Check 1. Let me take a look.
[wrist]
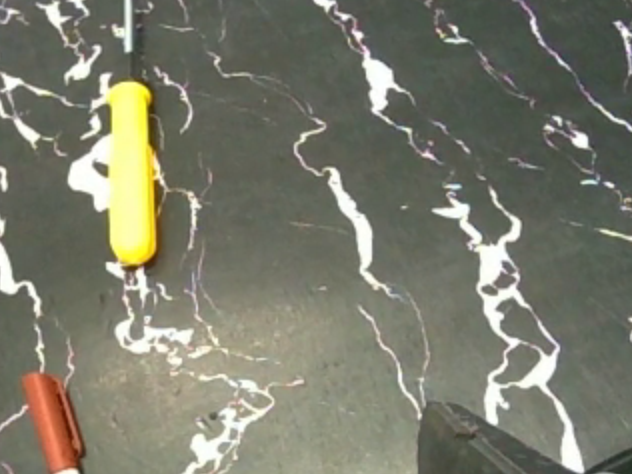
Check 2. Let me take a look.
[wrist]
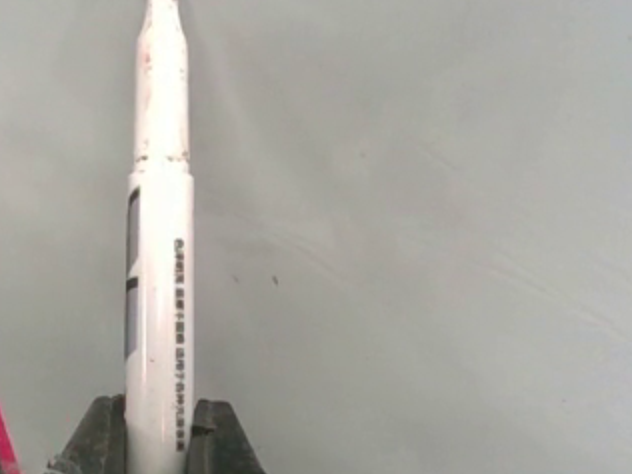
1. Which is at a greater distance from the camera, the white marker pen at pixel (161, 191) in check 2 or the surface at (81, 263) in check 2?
The surface at (81, 263) in check 2 is the more distant one.
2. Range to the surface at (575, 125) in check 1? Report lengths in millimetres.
I'd estimate 364 mm.
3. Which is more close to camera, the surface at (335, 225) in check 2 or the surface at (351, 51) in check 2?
The closer one is the surface at (351, 51) in check 2.
